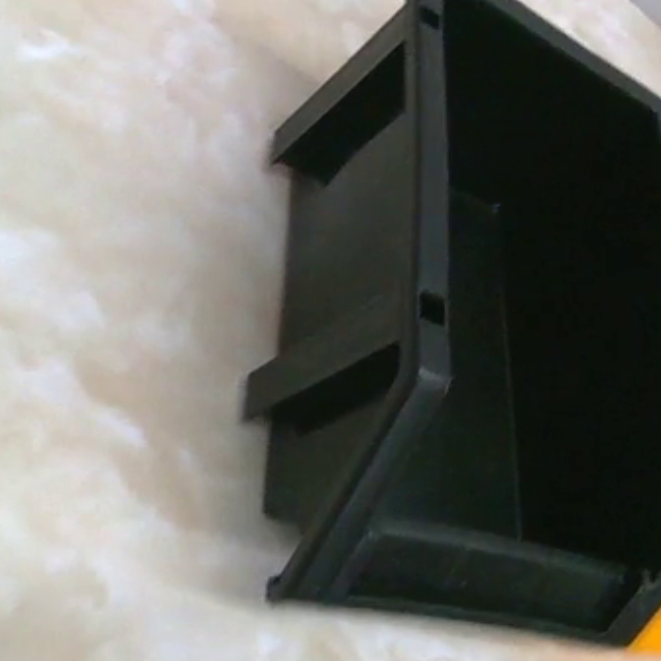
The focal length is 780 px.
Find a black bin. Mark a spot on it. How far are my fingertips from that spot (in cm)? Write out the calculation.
Where the fingertips would meet: at (310, 566), depth ≈ 9.4 cm
Black bin: at (494, 396), depth ≈ 27.9 cm
Ahead = object depth − fingertip depth = 27.9 − 9.4 = 18.5 cm
Right of the fingertips ≈ 6.8 cm
Down from the fingertips ≈ 0.6 cm
Total distance = √(ahead² + right² + down²) = √(18.5² + 6.8² + 0.6²) = 19.7 cm
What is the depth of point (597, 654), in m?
0.26
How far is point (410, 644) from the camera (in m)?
0.22
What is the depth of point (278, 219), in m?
0.26
